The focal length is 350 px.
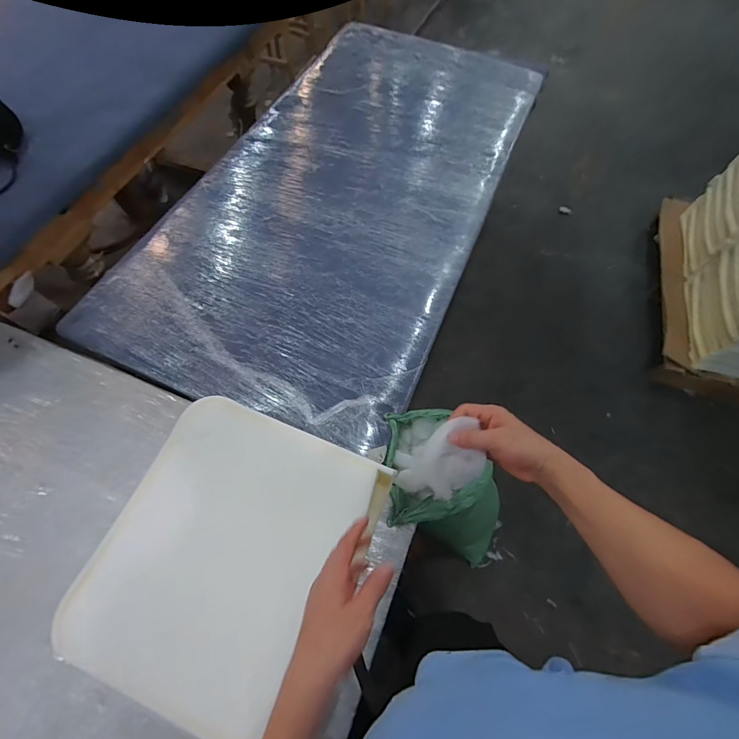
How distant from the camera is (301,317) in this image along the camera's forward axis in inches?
35.49

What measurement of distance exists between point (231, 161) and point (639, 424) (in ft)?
6.36

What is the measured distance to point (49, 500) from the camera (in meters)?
0.73

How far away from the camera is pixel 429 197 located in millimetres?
1109

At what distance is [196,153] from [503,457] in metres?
2.51

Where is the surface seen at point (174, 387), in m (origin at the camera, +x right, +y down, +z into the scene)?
(-0.464, 0.043, 0.831)

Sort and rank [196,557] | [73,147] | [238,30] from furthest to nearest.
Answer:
[238,30] → [73,147] → [196,557]

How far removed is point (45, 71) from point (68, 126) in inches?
9.24

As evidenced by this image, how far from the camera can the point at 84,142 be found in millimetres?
1022

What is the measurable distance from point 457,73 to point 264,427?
1.53 meters

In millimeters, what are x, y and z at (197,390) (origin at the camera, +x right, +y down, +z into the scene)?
(-406, 50, 823)

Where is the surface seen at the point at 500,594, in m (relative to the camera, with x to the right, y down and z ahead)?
(0.453, 0.782, 1.211)

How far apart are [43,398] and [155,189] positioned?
4.784 feet

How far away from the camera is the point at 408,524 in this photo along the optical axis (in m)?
0.72

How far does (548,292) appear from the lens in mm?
1591

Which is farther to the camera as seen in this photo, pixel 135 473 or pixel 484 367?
pixel 484 367

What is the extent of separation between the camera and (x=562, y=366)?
154.2cm

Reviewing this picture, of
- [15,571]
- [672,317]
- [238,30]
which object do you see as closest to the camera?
[15,571]

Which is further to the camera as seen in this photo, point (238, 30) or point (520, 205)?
point (520, 205)

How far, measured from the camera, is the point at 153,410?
2.675ft

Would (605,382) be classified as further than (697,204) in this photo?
No

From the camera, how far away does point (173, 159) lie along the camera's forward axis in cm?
205.0

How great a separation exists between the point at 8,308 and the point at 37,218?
0.817ft
